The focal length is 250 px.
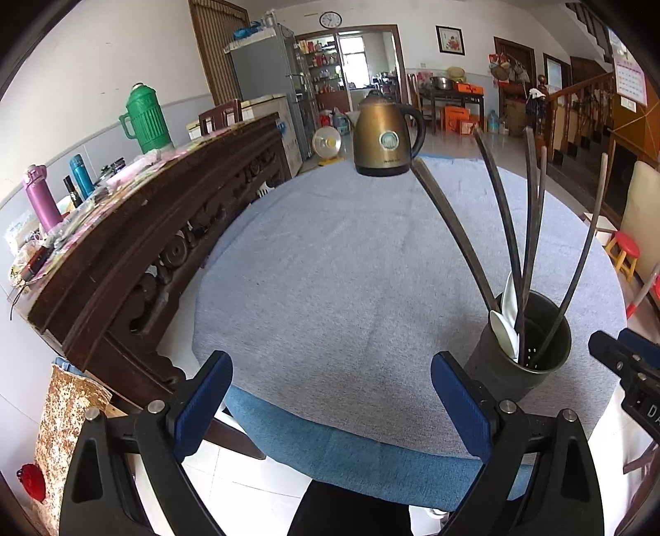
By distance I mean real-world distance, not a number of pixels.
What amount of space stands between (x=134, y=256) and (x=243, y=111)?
157.4 centimetres

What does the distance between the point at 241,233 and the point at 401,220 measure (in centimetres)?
34.3

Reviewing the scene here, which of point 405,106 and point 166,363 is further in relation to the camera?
point 405,106

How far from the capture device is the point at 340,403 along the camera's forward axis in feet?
0.788

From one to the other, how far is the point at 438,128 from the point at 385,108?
4040 millimetres

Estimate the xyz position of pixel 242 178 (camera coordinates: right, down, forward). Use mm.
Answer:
(-247, -298, 652)

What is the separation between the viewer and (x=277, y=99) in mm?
1894

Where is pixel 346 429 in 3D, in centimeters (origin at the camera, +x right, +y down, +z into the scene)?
(1.7, 14.3, 21.8)

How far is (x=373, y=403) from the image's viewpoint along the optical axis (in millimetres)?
234

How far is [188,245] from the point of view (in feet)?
1.529

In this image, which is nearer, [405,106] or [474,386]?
[474,386]

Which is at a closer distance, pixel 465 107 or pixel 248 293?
pixel 248 293

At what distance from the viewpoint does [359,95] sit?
3.795 metres

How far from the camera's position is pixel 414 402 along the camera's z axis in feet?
0.739

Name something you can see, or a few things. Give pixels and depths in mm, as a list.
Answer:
- long carved wooden sideboard (136, 248): 318 mm
- green thermos (147, 120): 605 mm
- bronze kettle (386, 134): 554 mm

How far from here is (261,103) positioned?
153.9 centimetres

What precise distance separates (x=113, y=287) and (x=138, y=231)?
103 mm

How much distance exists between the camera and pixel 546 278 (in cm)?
29.2
